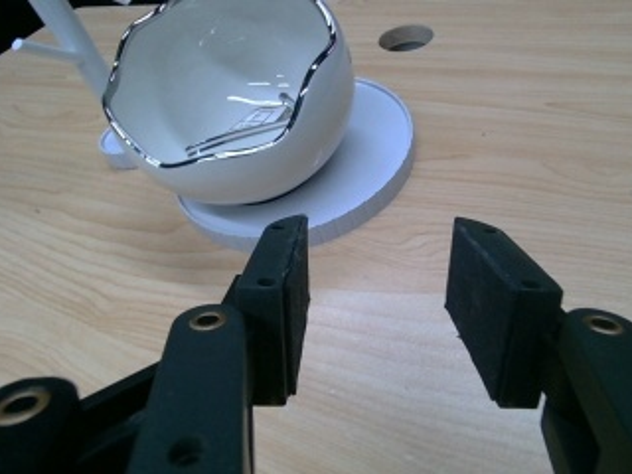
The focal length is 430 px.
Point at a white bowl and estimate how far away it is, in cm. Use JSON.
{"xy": [230, 91], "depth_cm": 28.6}
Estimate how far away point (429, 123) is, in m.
0.304
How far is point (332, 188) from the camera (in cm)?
25.9
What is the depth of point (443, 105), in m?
0.315
